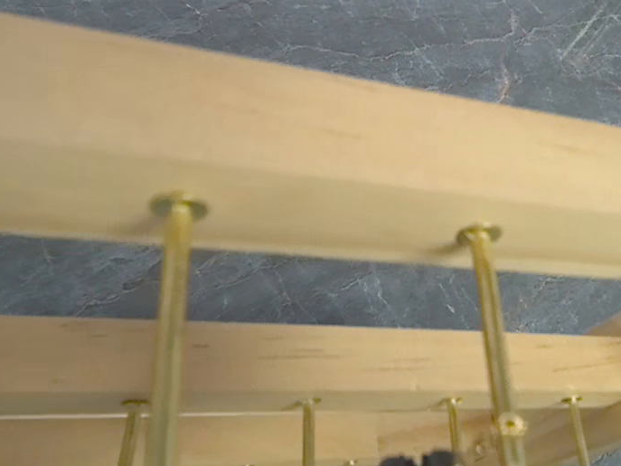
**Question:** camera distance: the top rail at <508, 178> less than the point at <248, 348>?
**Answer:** Yes.

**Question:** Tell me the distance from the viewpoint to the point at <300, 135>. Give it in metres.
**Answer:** Roughly 0.072 metres.

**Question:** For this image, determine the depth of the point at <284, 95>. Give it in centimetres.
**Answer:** Roughly 7.4 centimetres.

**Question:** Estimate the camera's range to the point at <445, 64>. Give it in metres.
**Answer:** Roughly 0.476 metres.

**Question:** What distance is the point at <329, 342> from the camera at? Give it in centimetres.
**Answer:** Roughly 15.9 centimetres.

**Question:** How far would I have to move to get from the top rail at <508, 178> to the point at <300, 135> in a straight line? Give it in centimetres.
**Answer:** Roughly 2.8 centimetres.

